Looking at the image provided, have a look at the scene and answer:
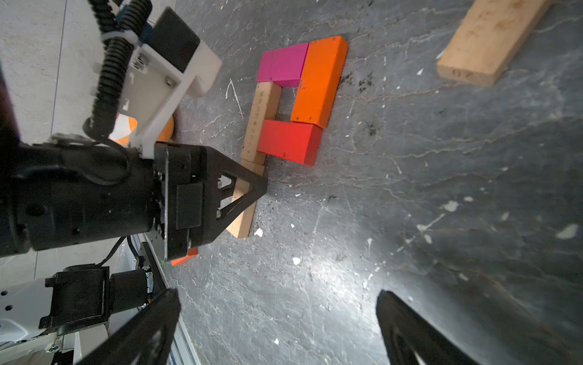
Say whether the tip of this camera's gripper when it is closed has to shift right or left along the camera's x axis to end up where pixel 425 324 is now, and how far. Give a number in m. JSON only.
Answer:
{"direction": "right", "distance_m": 0.051}

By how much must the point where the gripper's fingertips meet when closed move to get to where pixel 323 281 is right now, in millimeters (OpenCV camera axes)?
(33, 21, 64)

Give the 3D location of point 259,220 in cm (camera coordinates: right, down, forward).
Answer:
(-2.3, 3.7, 21.7)

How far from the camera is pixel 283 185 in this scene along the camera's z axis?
197 mm

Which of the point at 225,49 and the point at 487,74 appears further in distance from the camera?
the point at 225,49

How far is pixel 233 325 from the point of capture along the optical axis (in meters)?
0.231

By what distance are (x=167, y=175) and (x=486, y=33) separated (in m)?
0.178

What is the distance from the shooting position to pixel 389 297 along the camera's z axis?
9.1 cm

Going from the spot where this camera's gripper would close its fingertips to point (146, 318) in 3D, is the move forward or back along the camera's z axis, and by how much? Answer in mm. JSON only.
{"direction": "back", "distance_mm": 25}

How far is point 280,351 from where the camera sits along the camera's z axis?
0.183 meters

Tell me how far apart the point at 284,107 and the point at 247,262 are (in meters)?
0.159

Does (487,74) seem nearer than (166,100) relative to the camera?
Yes

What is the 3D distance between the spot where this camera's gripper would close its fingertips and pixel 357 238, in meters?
0.074

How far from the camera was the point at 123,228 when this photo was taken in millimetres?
133

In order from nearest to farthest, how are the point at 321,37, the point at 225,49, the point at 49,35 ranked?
the point at 321,37 → the point at 225,49 → the point at 49,35

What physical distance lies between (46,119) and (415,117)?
2.259 feet

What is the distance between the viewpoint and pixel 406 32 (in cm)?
13.4

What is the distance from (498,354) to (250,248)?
0.613ft

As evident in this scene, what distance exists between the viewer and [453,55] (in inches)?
4.09

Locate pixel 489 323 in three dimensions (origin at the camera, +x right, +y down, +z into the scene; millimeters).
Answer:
(100, 63, 98)

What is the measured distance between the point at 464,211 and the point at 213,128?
0.294 metres

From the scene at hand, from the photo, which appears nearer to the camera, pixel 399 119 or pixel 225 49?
pixel 399 119

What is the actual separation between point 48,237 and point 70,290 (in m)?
0.311

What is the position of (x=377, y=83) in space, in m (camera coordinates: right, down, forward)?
(0.069, -0.065, 0.144)

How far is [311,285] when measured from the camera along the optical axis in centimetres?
16.6

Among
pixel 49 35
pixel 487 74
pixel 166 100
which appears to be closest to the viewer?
pixel 487 74

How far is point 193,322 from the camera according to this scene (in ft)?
0.971
